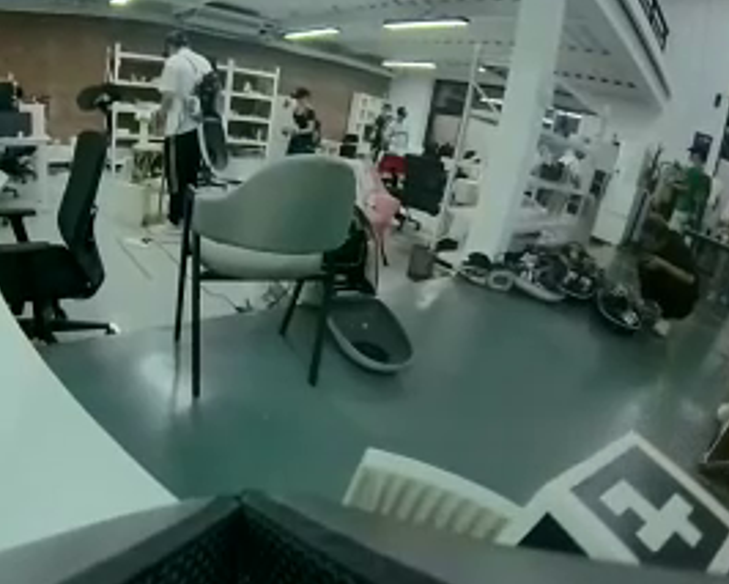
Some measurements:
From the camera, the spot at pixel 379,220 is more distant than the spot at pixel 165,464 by 2.7 meters.
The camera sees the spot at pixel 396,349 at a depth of 1.8 meters.
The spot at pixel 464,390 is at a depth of 1.8 meters.
